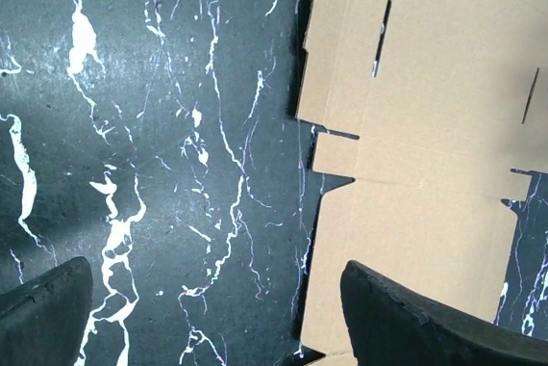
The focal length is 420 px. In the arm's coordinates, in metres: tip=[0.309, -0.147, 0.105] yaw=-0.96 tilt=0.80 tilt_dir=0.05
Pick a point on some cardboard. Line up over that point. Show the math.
Cardboard: at (454, 109)
Where the gripper would land: (138, 216)
Offset right in the picture ~ 0.258 m
Offset up in the picture ~ 0.060 m
Picture right, in the arm's axes = (cos(yaw), sin(yaw)) = (cos(-0.96), sin(-0.96)) = (0.574, -0.819)
Picture up, in the arm's axes = (-sin(yaw), cos(yaw)) = (0.819, 0.574)
Move = offset right * picture right + offset up * picture up = 0.258 * (0.574, -0.819) + 0.060 * (0.819, 0.574) = (0.197, -0.177) m
Goal = tip + move = (0.309, -0.147) + (0.197, -0.177) = (0.506, -0.324) m
Length of the move = sqrt(0.197**2 + (-0.177)**2) = 0.265 m
Lined up before the move (within 0.02 m)? 0.265 >= 0.02, so no
